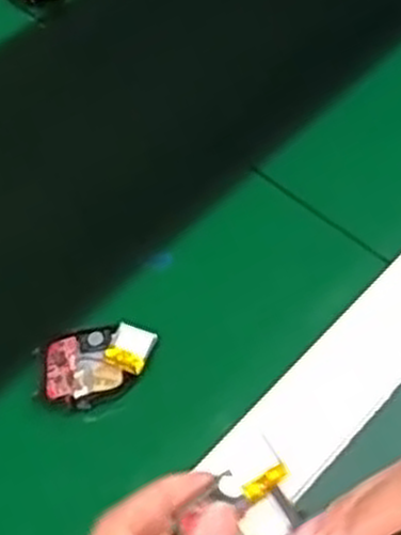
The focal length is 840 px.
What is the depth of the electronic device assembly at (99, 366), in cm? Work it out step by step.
Edges: (42, 364), (157, 343)
Real size ≈ 5.7 cm
Size in the image = sqrt((157 - 42)^2 + (364 - 343)^2) = 117 px
Depth = focal length * real size / size in the image = 840 * 5.7 / 117 = 40.9 cm
